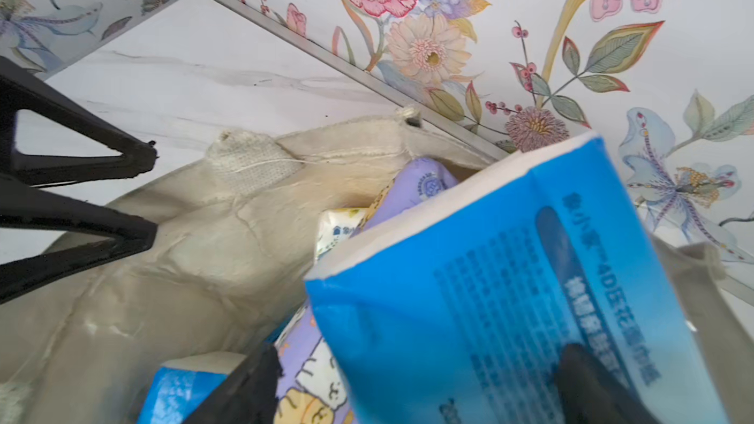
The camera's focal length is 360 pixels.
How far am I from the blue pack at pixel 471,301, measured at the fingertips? 2.4 cm
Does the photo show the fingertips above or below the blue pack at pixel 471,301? below
